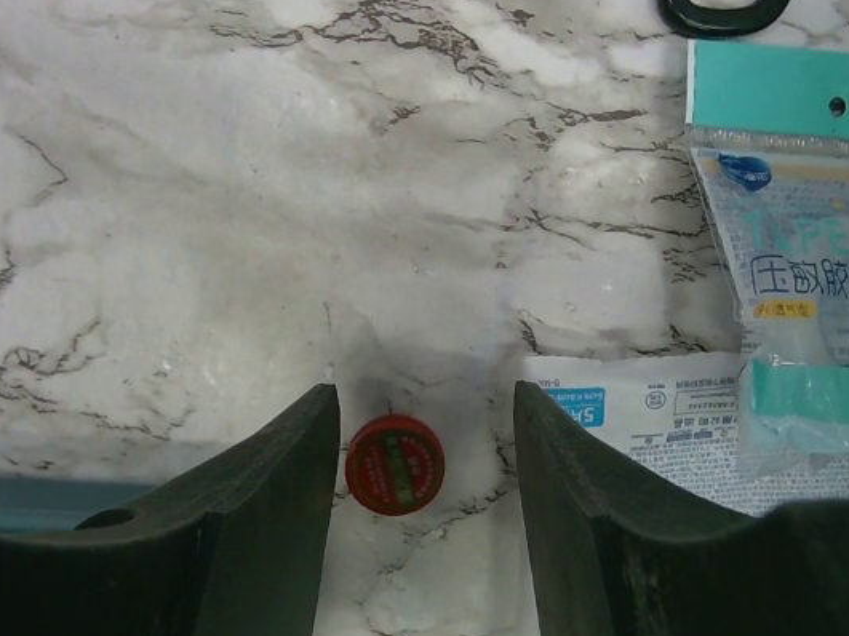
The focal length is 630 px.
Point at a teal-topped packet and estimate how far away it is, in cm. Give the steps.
Position in the image: (824, 160)
Endpoints: (822, 51), (822, 453)
Size in the image = 453 - 51 = 402 px
True size: about 9.5 cm
Distance = focal length * true size / size in the image = 630 * 9.5 / 402 = 14.9 cm
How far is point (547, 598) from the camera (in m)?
0.102
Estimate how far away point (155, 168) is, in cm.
15.2
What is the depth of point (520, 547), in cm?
17.5
